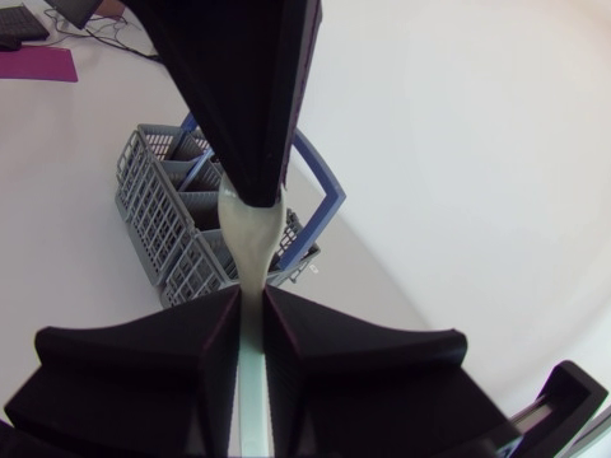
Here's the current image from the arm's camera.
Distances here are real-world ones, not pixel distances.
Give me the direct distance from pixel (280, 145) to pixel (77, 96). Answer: About 23.1 inches.
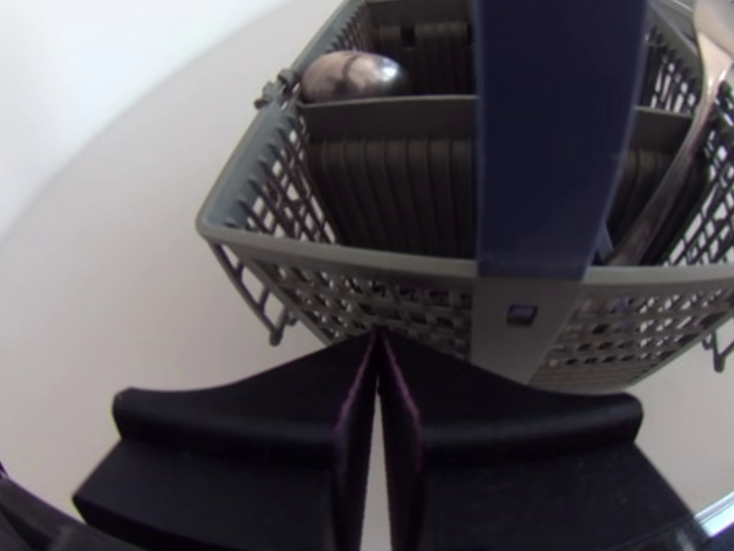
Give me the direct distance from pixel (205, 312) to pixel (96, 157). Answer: About 14.9 inches.
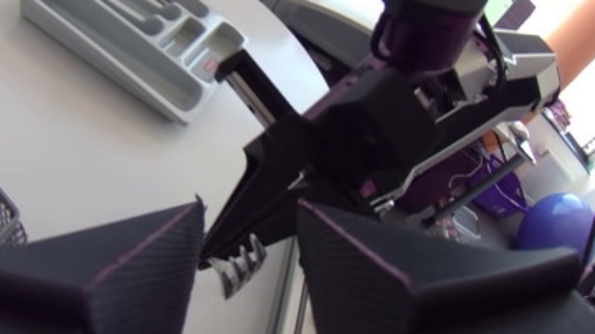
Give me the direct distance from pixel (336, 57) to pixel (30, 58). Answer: About 81.3 inches.
